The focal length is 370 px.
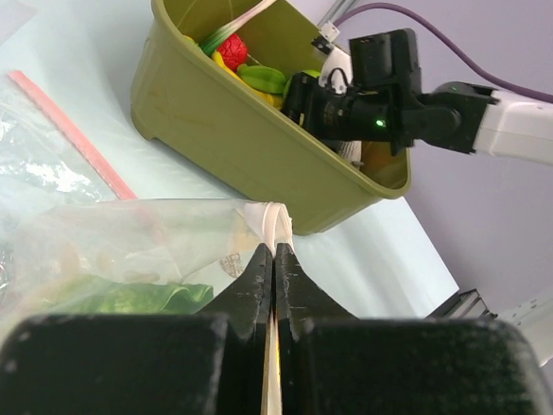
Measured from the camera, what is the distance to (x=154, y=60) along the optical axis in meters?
0.397

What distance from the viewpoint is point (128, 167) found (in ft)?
1.448

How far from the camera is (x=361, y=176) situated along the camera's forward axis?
0.404m

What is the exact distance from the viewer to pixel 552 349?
418mm

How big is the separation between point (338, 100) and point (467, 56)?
0.459 m

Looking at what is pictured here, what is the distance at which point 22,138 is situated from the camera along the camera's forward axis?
382 millimetres

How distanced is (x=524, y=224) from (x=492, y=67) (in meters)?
0.315

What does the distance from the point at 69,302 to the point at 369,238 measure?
0.509 meters

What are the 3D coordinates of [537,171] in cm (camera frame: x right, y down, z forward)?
(49.5, -6.9, 69.5)

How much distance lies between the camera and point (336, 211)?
0.459 metres

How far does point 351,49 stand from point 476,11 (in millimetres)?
482

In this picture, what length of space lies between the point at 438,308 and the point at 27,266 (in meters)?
0.665

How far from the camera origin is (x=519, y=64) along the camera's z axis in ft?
2.231

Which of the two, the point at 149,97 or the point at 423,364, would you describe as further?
the point at 149,97

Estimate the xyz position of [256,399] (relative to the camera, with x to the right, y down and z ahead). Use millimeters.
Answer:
(-4, 33, 64)

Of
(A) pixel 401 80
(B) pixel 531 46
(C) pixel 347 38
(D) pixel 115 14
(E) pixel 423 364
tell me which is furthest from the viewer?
(C) pixel 347 38

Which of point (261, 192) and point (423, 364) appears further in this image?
point (261, 192)

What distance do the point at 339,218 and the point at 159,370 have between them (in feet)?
1.486

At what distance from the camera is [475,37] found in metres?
0.721

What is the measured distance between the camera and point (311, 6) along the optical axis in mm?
865

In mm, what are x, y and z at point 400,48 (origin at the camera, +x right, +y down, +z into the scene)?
(127, -164, 377)

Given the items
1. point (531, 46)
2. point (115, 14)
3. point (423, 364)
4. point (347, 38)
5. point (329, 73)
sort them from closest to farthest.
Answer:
point (423, 364) < point (329, 73) < point (115, 14) < point (531, 46) < point (347, 38)

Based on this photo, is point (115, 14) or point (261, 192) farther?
point (115, 14)
